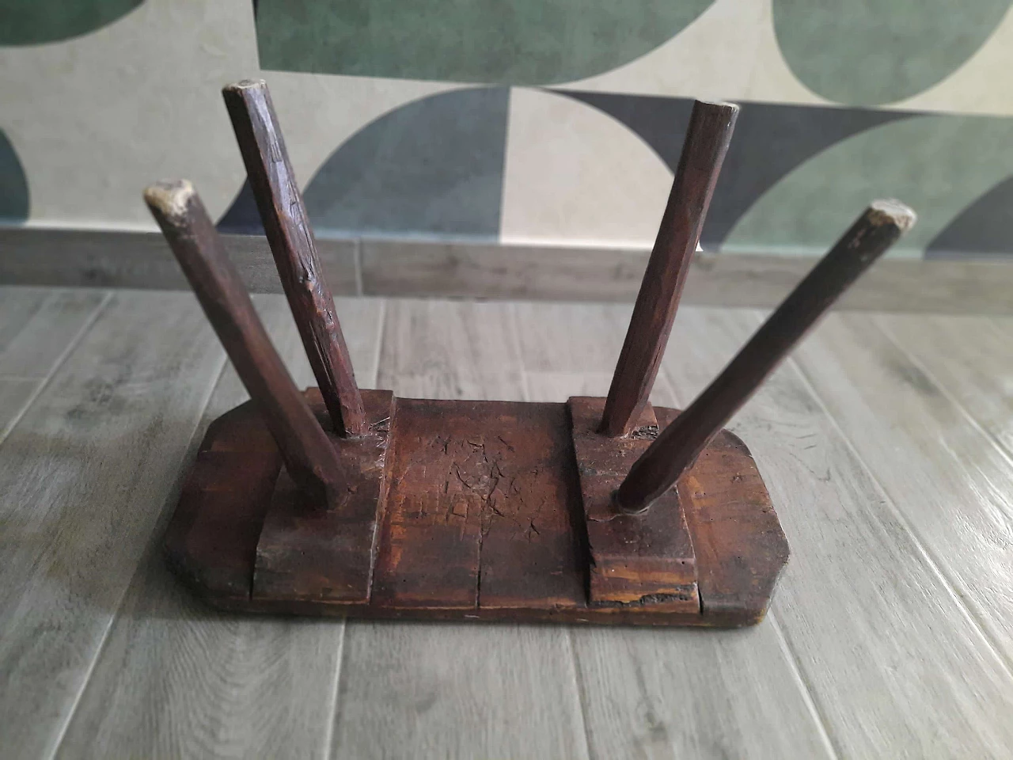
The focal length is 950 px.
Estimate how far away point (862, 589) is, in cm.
83.7
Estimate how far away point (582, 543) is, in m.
0.79
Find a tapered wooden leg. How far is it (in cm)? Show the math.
Pixel: (295, 250)
Endpoints: (240, 83), (353, 433)
Size in pixels = sqrt((353 - 240)^2 + (433 - 83)^2) = 368 px
Actual size ≈ 29.3 cm
Distance = focal length * actual size / size in pixels = 950 * 29.3 / 368 = 75.6 cm
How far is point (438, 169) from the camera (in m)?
1.11
